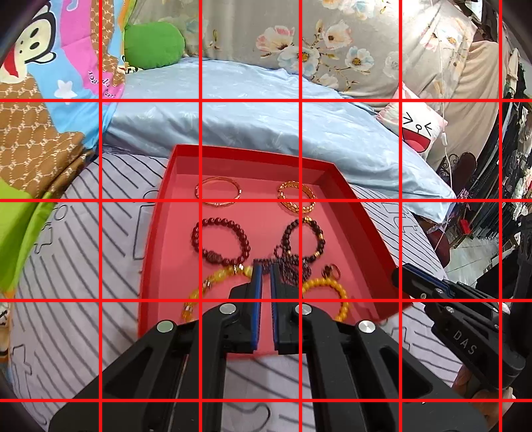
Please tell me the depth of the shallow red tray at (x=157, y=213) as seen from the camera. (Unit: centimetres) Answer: About 16.6 cm
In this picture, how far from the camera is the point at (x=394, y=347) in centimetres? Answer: About 5.1 cm
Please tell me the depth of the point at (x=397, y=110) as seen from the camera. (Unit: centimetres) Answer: About 84.6 cm
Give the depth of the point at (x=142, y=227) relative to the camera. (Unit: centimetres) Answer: About 19.9 cm
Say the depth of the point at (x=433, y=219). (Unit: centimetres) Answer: About 51.1 cm
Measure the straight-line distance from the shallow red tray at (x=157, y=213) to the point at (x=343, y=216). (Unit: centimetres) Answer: About 23.7 cm
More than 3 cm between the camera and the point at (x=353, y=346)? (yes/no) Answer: Yes
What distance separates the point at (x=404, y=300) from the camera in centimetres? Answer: About 16.5 cm
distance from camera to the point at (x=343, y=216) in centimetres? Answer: About 27.7 cm
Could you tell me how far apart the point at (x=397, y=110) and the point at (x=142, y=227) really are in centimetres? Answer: About 123.1 cm
